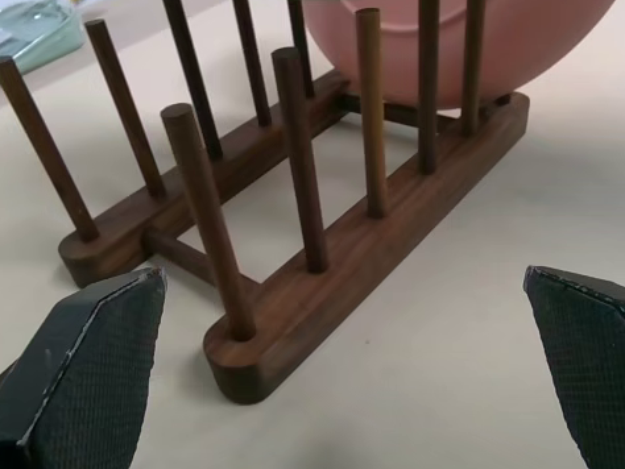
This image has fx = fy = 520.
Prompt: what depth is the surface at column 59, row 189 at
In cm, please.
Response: I'd estimate 19.8 cm.

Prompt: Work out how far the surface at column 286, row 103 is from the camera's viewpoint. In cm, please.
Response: It's about 14.4 cm away.

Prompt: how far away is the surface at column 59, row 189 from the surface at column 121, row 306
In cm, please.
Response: My estimate is 13.7 cm.

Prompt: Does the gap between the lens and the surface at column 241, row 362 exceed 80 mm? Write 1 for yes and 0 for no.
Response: 1

